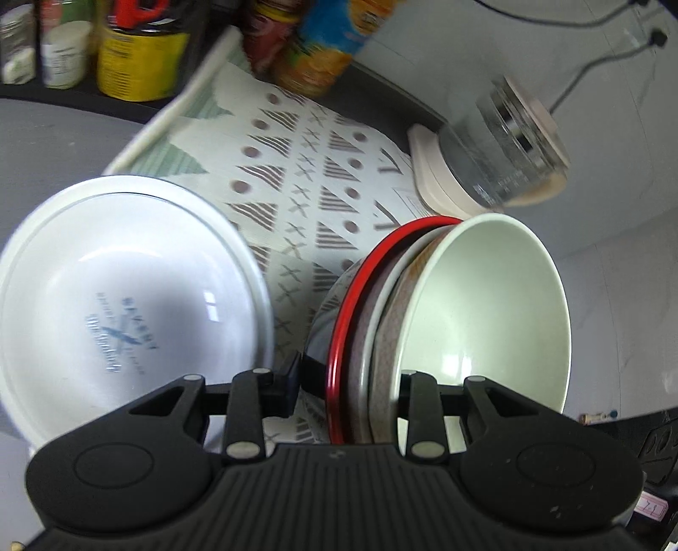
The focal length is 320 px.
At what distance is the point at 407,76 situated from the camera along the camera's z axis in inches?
15.30

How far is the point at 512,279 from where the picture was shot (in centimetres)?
16.3

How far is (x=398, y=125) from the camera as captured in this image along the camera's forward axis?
1.389 ft

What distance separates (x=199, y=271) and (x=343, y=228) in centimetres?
15.6

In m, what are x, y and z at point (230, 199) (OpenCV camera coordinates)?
(-0.091, -0.072, 0.256)

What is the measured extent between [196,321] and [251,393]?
13.8cm

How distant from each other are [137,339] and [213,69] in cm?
24.3

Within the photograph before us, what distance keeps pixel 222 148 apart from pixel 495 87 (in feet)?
1.092

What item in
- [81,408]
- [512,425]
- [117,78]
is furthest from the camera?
[117,78]

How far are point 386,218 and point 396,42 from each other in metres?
0.258

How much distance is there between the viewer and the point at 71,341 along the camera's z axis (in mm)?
154

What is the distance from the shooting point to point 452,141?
362 mm

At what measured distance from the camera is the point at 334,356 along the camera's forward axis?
0.111 m

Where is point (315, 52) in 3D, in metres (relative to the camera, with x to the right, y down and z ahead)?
(-0.022, -0.255, 0.281)

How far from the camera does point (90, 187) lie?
15.9 cm

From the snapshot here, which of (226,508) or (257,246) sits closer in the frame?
(226,508)

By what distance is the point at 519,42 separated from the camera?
0.946ft

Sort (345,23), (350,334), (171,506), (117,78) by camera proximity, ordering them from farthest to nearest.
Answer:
1. (345,23)
2. (117,78)
3. (350,334)
4. (171,506)

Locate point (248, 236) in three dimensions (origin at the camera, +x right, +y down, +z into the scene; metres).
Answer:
(-0.073, -0.039, 0.255)

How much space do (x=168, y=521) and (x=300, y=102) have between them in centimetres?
39.2

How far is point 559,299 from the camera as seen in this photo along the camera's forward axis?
0.149 m

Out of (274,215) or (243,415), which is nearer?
(243,415)

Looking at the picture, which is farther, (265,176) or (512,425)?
(265,176)
